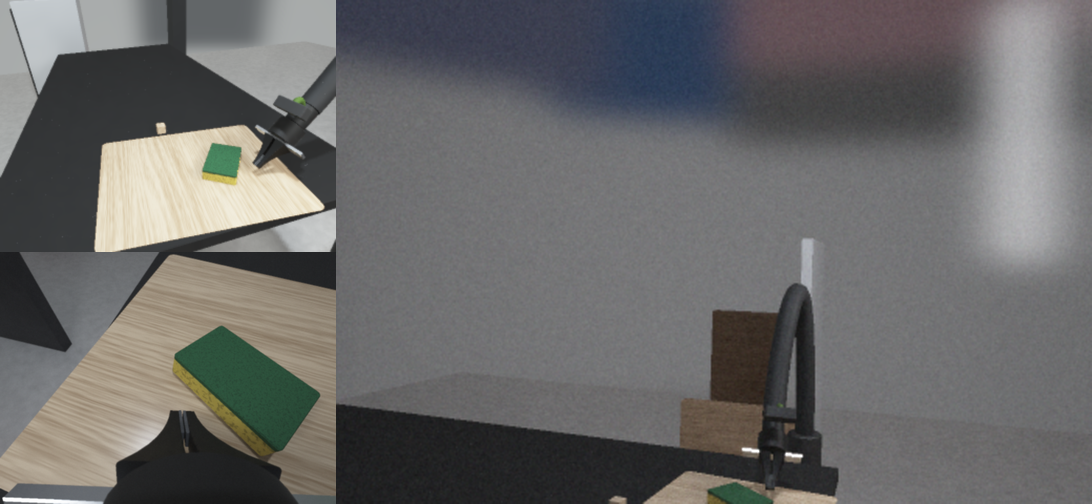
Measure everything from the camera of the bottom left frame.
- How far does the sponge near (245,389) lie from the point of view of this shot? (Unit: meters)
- About 0.137 m from the camera.
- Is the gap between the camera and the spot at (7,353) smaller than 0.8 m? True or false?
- false
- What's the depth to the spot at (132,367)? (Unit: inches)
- Roughly 6.9 in.
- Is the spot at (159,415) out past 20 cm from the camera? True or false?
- false
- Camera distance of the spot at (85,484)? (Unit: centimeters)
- It's 11.6 cm away.
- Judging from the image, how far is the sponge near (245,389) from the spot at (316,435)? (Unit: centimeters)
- That's roughly 8.0 cm.
